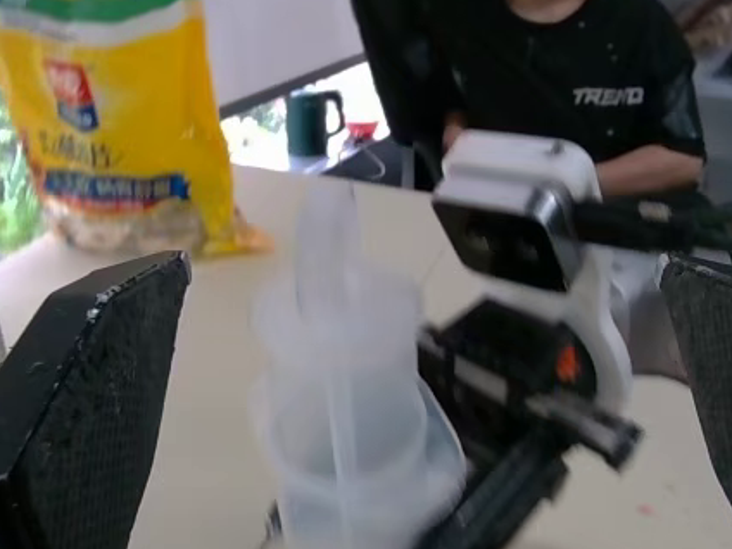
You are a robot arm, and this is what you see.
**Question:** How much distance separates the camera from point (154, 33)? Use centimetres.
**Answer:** Approximately 53 centimeters.

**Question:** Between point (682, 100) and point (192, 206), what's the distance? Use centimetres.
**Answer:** It comes to 78 centimeters.

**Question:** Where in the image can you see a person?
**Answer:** (565, 50)

